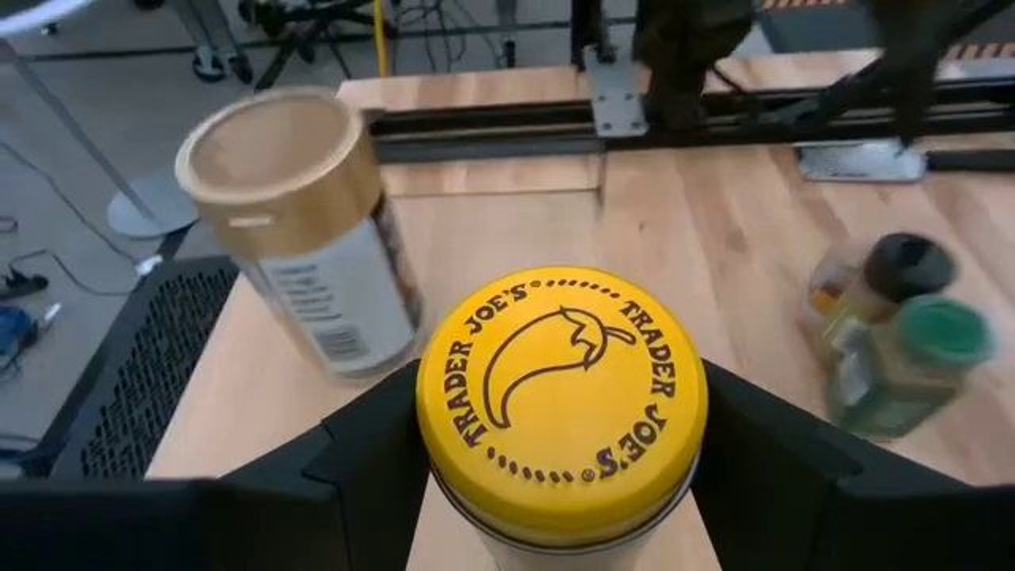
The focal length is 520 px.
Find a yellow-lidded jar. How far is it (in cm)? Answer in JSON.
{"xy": [559, 397], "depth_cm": 8.0}
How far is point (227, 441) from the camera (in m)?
0.22
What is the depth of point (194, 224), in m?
1.68
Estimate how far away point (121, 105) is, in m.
2.19
